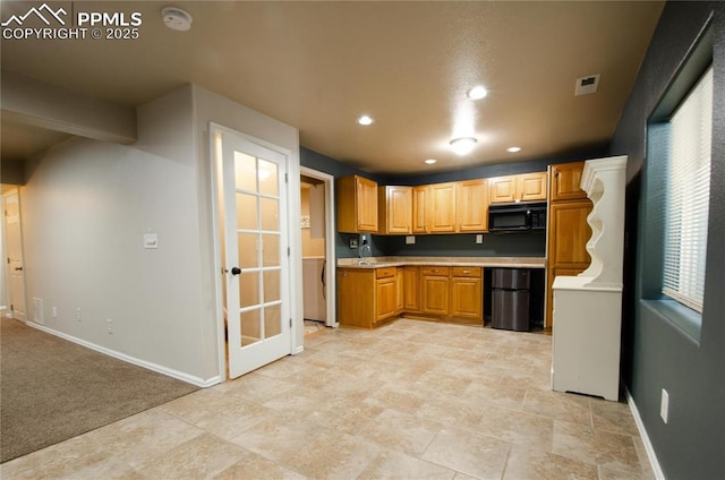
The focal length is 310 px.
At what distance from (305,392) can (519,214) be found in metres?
3.72

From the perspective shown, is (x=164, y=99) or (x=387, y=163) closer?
(x=164, y=99)

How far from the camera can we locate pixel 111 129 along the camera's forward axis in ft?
8.76

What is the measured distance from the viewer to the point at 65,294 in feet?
12.6

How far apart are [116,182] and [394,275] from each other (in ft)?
11.8

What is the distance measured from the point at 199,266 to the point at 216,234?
29cm

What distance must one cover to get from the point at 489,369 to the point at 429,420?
1.13 metres

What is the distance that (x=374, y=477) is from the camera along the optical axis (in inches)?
60.0

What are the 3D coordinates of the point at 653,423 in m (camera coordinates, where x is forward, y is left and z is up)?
(1.65, -1.56, -0.99)

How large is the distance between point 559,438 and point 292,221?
2.79m

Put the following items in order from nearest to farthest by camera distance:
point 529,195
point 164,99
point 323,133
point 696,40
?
point 696,40 < point 164,99 < point 323,133 < point 529,195

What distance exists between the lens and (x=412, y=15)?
5.46 feet

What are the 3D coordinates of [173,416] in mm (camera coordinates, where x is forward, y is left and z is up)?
(2113, 1296, -1210)

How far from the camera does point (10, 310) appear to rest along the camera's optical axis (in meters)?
5.13

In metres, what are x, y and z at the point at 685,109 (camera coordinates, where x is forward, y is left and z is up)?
(1.59, -1.68, 0.68)

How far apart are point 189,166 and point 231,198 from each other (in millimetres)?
398

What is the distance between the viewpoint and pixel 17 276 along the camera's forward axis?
4824 millimetres

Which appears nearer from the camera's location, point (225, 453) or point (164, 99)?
point (225, 453)

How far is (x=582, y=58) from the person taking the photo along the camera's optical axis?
2.07 m

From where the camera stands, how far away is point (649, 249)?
1903mm

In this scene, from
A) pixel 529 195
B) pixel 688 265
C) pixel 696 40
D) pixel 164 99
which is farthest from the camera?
pixel 529 195

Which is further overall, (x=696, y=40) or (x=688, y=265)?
(x=688, y=265)

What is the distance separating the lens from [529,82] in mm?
2363
